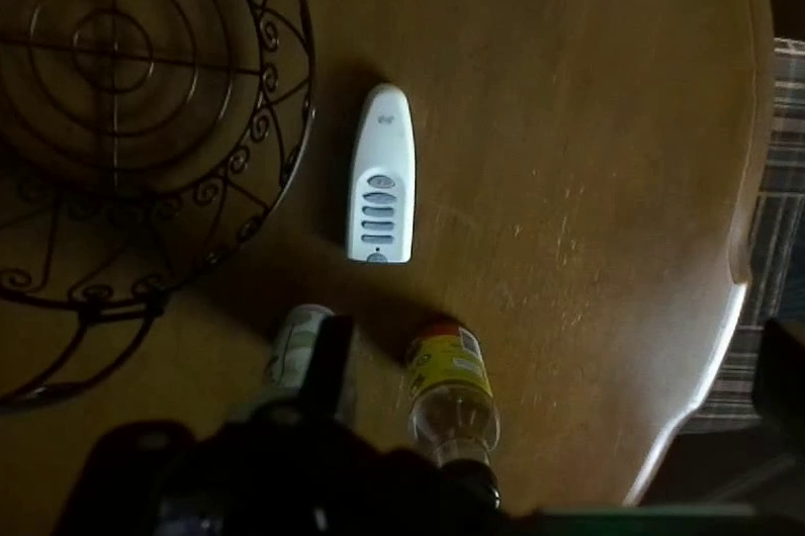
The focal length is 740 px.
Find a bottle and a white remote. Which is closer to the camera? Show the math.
Bottle: pixel (454, 413), depth ≈ 48.5 cm
White remote: pixel (382, 180), depth ≈ 53.9 cm
Comparison: 48.5 < 53.9
Closer to the camera: bottle
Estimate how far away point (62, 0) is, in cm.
50.5
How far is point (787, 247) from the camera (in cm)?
90.4
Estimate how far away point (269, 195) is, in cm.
54.5
